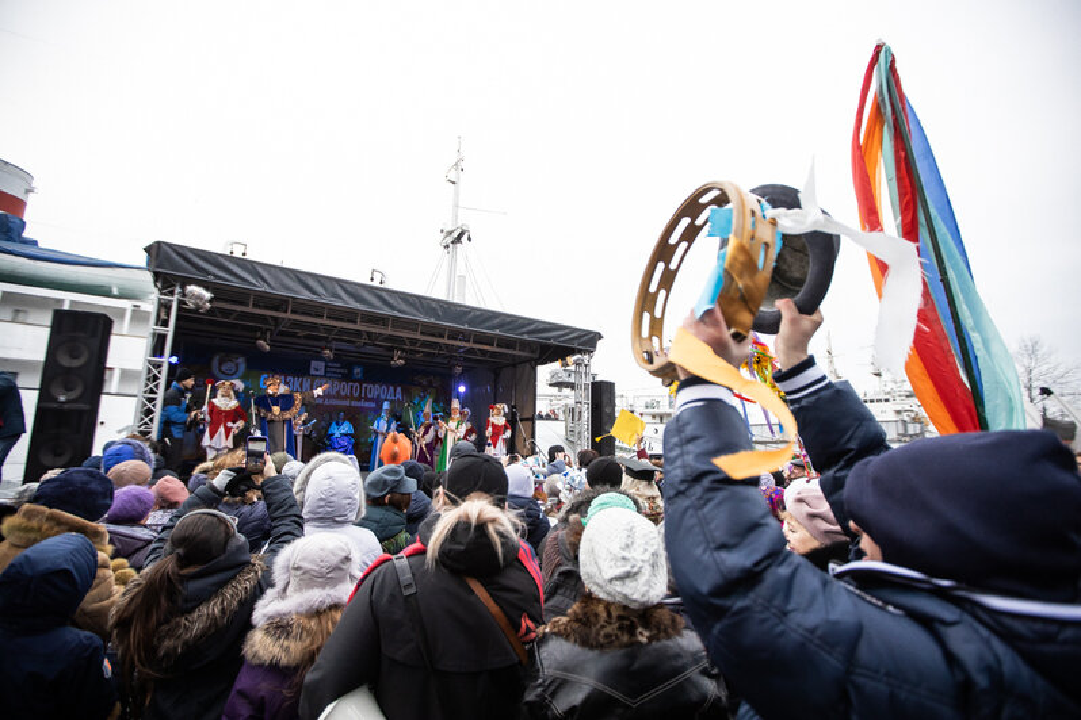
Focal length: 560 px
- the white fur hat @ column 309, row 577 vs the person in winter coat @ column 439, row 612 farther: the white fur hat
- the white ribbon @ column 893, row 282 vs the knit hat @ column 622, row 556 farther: the knit hat
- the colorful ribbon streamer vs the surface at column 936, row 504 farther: the colorful ribbon streamer
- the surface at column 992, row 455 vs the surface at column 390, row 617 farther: the surface at column 390, row 617
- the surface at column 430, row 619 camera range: 1.3 metres
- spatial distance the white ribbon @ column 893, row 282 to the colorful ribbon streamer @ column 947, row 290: 0.4 metres
